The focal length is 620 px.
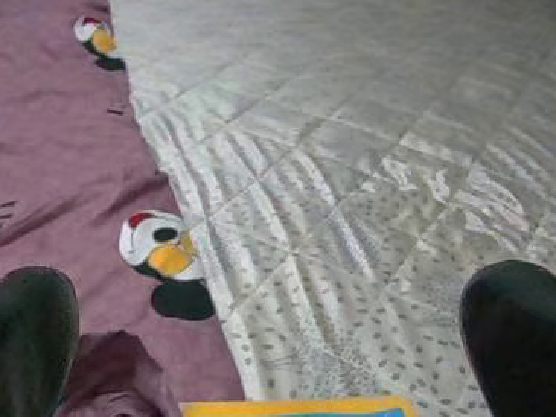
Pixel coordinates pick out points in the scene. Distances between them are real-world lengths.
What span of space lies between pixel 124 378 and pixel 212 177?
1.143 ft

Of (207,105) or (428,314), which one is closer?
(428,314)

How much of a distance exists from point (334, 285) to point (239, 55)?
20.30 inches

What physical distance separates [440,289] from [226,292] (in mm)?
198

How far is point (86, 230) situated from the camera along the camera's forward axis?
53.5 centimetres

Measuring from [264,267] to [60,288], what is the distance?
0.478 meters

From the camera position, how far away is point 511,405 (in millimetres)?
87

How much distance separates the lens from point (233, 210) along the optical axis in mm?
634

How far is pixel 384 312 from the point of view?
21.27 inches

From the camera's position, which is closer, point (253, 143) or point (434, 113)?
point (253, 143)

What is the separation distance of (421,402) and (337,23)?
0.833 m

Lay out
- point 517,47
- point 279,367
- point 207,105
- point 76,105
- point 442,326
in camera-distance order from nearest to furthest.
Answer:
point 279,367, point 442,326, point 76,105, point 207,105, point 517,47

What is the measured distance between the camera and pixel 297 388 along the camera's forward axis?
46.1 centimetres

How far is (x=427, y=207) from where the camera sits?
0.688m

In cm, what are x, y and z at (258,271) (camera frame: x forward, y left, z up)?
(56.2, 1.9, -5.8)

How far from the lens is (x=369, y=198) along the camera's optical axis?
2.250 feet

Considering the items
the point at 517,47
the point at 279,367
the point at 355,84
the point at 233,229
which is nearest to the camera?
the point at 279,367

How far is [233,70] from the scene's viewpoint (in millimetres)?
919

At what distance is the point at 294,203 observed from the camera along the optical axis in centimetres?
66.0

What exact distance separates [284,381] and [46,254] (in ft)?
0.727

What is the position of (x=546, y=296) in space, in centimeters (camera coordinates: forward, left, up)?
(8.5, -3.6, -1.2)

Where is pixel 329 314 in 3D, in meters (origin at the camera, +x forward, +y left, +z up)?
(0.529, -0.043, -0.091)

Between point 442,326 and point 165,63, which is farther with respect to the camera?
point 165,63
